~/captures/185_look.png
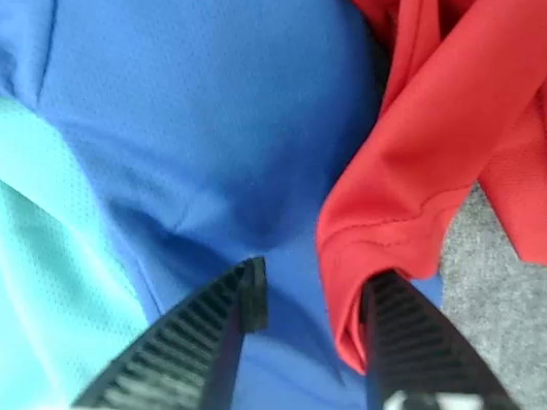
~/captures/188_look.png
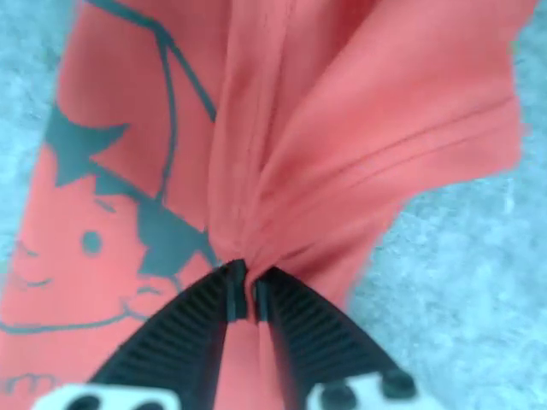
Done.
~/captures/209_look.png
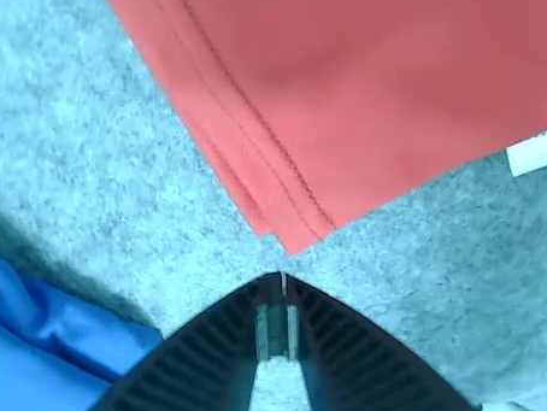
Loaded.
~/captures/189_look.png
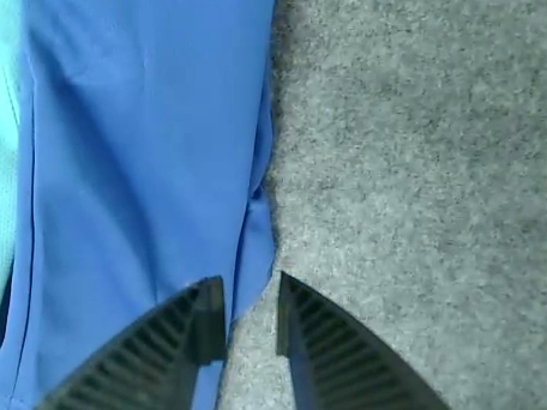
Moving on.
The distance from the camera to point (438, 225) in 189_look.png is 242 millimeters.
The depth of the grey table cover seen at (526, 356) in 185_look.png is 199 millimeters.
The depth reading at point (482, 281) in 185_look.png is 189 millimeters.
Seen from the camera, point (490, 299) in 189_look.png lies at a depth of 247 millimeters.
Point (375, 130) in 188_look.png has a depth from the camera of 125 millimeters.
